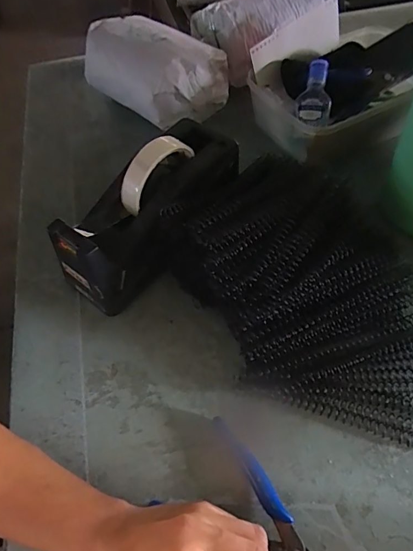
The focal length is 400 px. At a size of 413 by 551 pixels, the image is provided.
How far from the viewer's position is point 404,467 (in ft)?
1.03

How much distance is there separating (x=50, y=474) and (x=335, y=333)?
0.26 m

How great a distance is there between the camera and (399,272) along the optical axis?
1.244 ft

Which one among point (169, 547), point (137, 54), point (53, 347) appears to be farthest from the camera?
point (137, 54)

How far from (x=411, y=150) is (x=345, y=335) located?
199mm

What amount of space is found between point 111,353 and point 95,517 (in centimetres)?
14.5

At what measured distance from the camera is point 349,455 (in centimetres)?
32.2

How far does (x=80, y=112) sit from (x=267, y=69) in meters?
0.30

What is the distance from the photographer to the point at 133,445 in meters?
0.34

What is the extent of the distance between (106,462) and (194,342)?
0.418 feet

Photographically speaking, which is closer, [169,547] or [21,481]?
[169,547]

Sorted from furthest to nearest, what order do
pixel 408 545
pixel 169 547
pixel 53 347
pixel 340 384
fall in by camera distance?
pixel 53 347, pixel 340 384, pixel 408 545, pixel 169 547

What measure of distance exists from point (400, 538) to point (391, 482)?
0.04 meters

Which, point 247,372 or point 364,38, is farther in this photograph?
point 364,38

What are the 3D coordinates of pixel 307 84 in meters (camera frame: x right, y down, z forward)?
(0.129, -0.241, 0.515)

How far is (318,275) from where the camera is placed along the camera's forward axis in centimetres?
35.0

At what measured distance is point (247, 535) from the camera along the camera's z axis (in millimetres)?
245

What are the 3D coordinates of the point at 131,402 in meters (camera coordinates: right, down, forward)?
(-0.066, 0.113, 0.356)

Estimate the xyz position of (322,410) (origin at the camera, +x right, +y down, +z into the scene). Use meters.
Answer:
(0.098, 0.115, 0.340)

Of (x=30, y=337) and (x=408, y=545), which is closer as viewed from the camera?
(x=408, y=545)

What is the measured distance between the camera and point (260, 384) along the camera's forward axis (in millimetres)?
352

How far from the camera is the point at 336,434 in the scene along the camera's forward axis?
331 mm

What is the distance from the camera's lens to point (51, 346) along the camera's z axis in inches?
15.46
